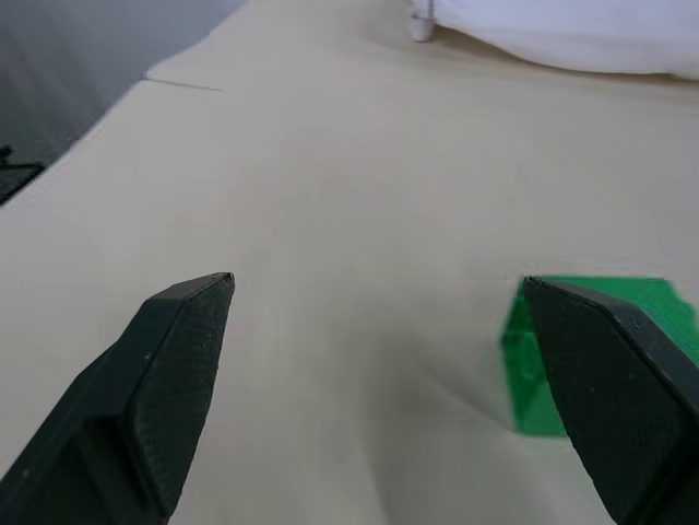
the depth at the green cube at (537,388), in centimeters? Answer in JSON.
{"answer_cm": 10.4}

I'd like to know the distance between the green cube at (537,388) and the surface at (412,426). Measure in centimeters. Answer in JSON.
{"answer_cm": 3.5}

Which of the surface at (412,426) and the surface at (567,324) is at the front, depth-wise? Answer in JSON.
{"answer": "surface at (567,324)"}

